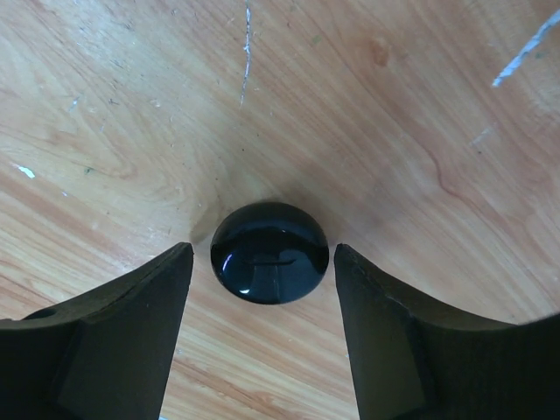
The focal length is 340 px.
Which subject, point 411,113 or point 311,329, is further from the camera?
point 311,329

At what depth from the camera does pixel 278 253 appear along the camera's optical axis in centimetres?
13.3

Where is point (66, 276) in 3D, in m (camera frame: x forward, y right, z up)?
(0.168, -0.106, -0.034)

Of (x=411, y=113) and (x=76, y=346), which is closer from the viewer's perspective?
(x=76, y=346)

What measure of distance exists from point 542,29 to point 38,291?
24.0 cm

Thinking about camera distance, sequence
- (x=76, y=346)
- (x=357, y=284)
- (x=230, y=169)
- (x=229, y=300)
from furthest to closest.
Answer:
(x=229, y=300) → (x=230, y=169) → (x=357, y=284) → (x=76, y=346)

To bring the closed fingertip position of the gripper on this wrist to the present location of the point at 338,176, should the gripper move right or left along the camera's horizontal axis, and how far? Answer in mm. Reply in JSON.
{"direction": "right", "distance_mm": 30}

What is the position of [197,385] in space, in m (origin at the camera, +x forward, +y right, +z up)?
(0.222, -0.053, -0.117)

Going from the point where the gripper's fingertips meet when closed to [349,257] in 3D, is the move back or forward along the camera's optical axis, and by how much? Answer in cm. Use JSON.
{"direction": "back", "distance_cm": 2.1}

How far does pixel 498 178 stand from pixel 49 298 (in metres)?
0.221

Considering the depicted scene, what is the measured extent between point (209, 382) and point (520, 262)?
0.191 metres

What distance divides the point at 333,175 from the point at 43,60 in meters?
0.109

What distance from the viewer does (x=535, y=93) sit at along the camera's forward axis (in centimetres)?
11.5

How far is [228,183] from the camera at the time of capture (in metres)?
0.137

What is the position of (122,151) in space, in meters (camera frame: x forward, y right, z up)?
(0.130, -0.059, 0.022)

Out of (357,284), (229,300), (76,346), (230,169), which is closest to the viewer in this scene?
(76,346)

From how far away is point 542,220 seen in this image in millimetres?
145

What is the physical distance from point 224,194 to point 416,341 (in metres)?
0.095

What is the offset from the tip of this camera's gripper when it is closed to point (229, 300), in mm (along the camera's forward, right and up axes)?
(27, -18, -28)

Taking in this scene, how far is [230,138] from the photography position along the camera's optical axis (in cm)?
12.7

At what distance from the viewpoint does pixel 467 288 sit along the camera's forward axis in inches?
6.61

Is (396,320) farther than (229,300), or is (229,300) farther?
(229,300)

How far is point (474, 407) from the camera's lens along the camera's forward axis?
53mm

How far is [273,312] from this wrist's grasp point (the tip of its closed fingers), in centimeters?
4.8

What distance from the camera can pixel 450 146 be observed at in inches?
4.99

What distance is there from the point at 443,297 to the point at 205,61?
0.156 metres

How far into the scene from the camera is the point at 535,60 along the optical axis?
110 millimetres
